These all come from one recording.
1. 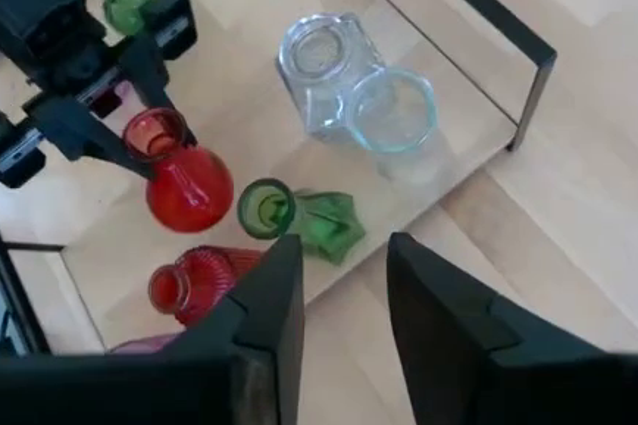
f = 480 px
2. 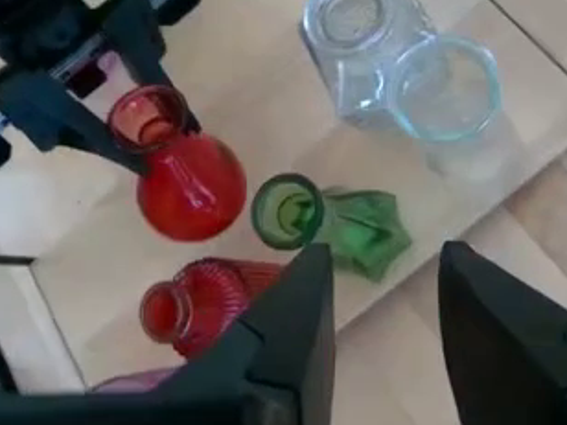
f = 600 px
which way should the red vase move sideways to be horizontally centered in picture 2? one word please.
Right.

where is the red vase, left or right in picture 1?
Left.

